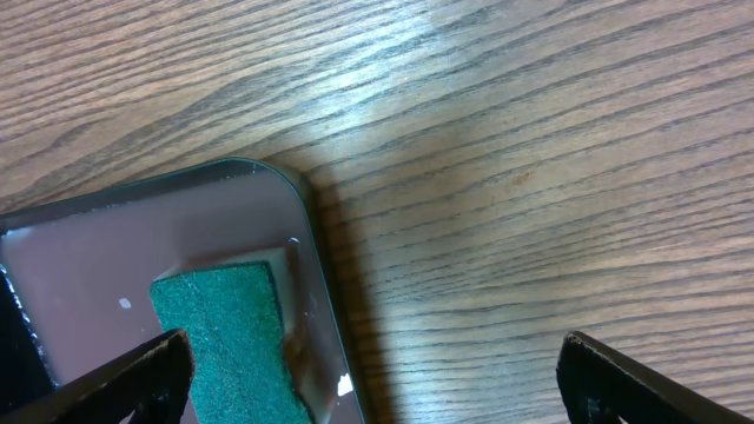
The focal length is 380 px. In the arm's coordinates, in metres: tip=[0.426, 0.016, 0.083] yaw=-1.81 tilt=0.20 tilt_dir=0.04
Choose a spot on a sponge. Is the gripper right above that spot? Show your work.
Sponge: at (216, 302)
Where the gripper would land: (384, 240)
Error right in the picture ≈ -0.069 m
Error up in the picture ≈ -0.019 m
Picture right, in the arm's axes = (cos(yaw), sin(yaw)) = (cos(-1.81), sin(-1.81)) = (-0.237, -0.972)
Picture up, in the arm's axes = (-sin(yaw), cos(yaw)) = (0.972, -0.237)
Move = error right × picture right + error up × picture up = -0.069 × (-0.237, -0.972) + (-0.019) × (0.972, -0.237) = (-0.002, 0.072) m
Goal = tip + move = (0.426, 0.016) + (-0.002, 0.072) = (0.424, 0.088) m
Length of the move = √((-0.002)² + 0.072²) = 0.072 m
Lined up (within 0.02 m)? 0.072 ≥ 0.02, so no
